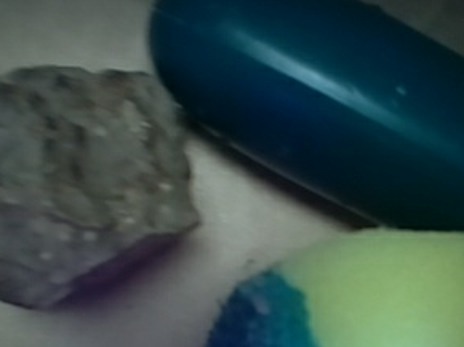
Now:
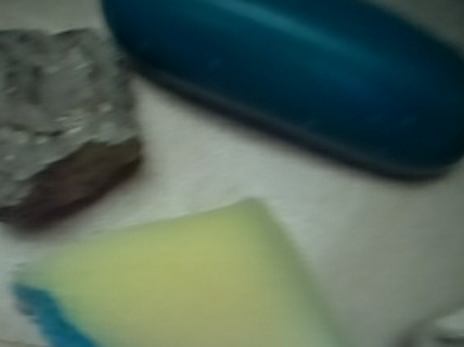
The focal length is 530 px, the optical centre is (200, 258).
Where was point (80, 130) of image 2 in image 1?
[135, 220]
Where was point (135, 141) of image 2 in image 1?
[193, 224]
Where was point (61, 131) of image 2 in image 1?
[112, 225]
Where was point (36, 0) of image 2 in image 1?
[67, 16]
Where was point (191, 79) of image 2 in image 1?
[263, 141]
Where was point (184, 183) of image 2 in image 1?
[238, 254]
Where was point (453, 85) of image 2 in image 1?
out of view
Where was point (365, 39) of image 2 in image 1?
out of view
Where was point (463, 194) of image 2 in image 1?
out of view
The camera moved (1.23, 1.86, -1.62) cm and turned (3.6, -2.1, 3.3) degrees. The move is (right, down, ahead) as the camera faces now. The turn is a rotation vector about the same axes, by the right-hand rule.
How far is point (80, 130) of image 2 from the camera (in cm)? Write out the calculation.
In image 1: (135, 220)
Lens distortion: small
Corrected for the turn = (135, 220) rotated by (-3.6, 2.1, -3.3) degrees = (154, 257)
Parallax in y = 257 - 130 = 127 px
Pixels from centre = 257 - 258 = -1 px
Depth = (focal length · move down - pixels from centre · move ahead) / parallax = (530 · 1.86 - (-1) · (-1.62)) / 127 = (985.8 - 1.62) / 127 = 984.18 / 127 = 7.7 cm
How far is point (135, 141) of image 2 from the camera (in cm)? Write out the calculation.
In image 1: (193, 224)
Lens distortion: small
Corrected for the turn = (193, 224) rotated by (-3.6, 2.1, -3.3) degrees = (211, 257)
Parallax in y = 257 - 141 = 116 px
Pixels from centre = 257 - 258 = -1 px
Depth = (focal length · move down - pixels from centre · move ahead) / parallax = (530 · 1.86 - (-1) · (-1.62)) / 116 = (985.8 - 1.62) / 116 = 984.18 / 116 = 8.5 cm
